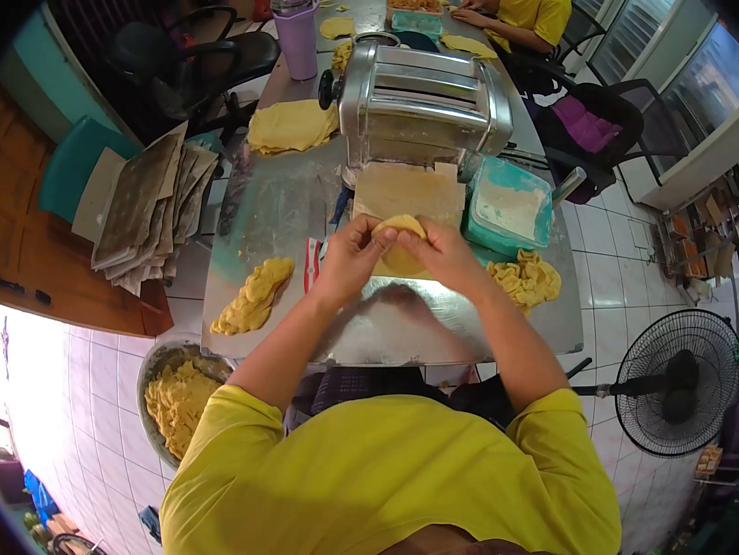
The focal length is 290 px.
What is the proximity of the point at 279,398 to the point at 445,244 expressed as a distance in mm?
271

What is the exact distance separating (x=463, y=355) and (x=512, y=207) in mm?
290

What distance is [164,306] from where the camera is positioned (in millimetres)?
1041

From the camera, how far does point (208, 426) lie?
0.770 ft

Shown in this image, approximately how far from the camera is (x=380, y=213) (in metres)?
0.44

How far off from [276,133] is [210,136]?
502 millimetres

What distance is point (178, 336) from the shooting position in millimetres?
601

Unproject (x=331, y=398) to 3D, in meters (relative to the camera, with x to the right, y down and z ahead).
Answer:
(-0.071, 0.223, 0.488)

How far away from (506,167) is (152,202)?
81.1 centimetres

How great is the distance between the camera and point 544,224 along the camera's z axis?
1.323ft

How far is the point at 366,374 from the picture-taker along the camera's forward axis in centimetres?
49.3

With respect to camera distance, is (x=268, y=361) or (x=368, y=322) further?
(x=368, y=322)

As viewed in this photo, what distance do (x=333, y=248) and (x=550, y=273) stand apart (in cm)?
39.6

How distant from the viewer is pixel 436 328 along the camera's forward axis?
433 millimetres

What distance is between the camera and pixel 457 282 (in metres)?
0.30

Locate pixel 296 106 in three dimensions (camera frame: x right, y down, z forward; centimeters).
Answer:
(-15.4, -35.5, 50.1)

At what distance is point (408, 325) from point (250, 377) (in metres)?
0.25

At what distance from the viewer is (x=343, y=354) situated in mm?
418

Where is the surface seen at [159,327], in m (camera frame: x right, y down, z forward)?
(-0.966, 0.226, 1.029)
